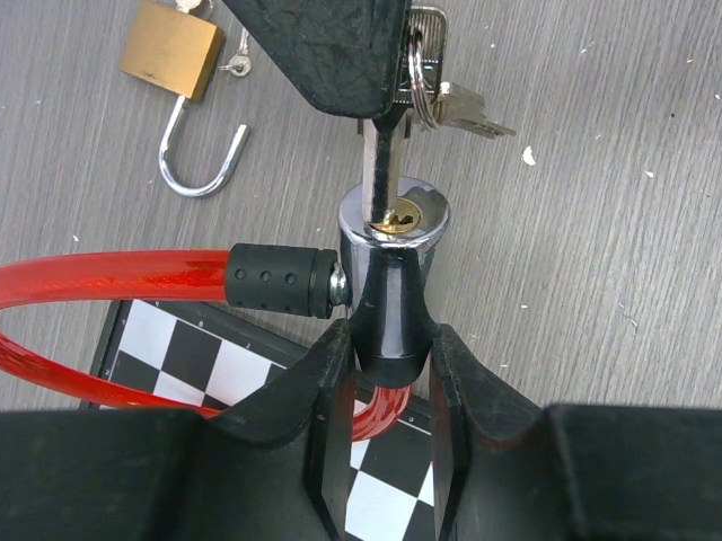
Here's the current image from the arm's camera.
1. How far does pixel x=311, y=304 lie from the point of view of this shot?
11.9 centimetres
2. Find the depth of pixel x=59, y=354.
37.2 centimetres
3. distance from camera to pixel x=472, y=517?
6.4 centimetres
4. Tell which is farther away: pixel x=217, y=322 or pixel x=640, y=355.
pixel x=217, y=322
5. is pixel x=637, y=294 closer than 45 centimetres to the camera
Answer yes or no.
yes
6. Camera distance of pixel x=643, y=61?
24.6 centimetres
